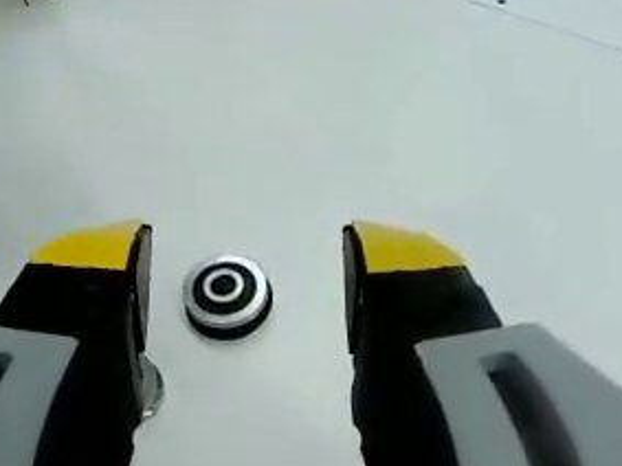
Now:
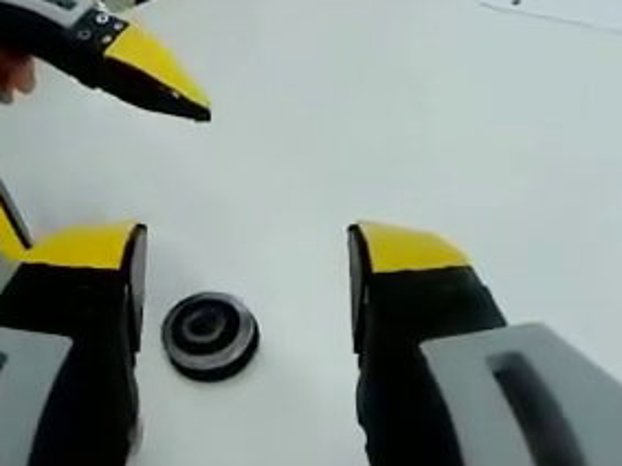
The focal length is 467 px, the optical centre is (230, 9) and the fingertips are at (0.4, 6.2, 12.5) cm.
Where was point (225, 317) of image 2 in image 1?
[242, 279]
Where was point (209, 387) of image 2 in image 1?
[225, 347]
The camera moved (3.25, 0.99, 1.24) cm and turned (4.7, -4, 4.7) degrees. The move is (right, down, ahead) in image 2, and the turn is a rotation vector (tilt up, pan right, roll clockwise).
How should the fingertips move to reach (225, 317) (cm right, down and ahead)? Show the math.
Match in image 1: (242, 279)
Lens distortion: too large to triangulate
Depth ≈ 17.1 cm
Right of the camera ≈ -0.2 cm
Down from the camera ≈ 13.4 cm
From the fingertips = (right, down, depth) - fingertips = (-0.2, 13.4, 17.1) - (0.4, 6.2, 12.5) = (-0.6, 7.2, 4.6) cm
Would closing now pinch that exact spot? no
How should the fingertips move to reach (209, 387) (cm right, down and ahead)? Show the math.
Match in image 1: (225, 347)
Lens distortion: too large to triangulate
Depth ≈ 15.3 cm
Right of the camera ≈ -0.9 cm
Down from the camera ≈ 16.4 cm
From the fingertips = (right, down, depth) - fingertips = (-0.9, 16.4, 15.3) - (0.4, 6.2, 12.5) = (-1.3, 10.2, 2.8) cm
Would closing now pinch that exact spot? no
